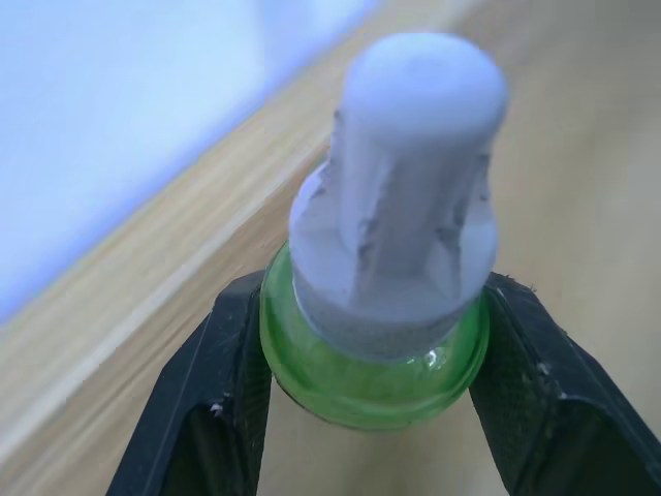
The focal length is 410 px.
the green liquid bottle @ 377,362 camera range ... 2.5 in
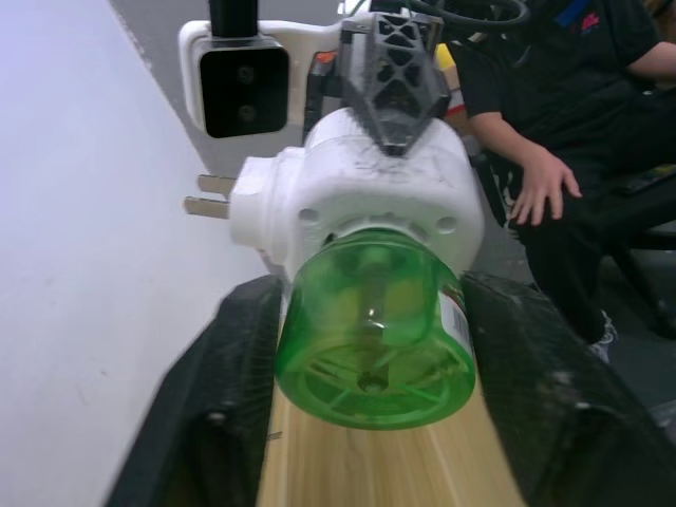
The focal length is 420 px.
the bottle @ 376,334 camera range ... 2.9 in
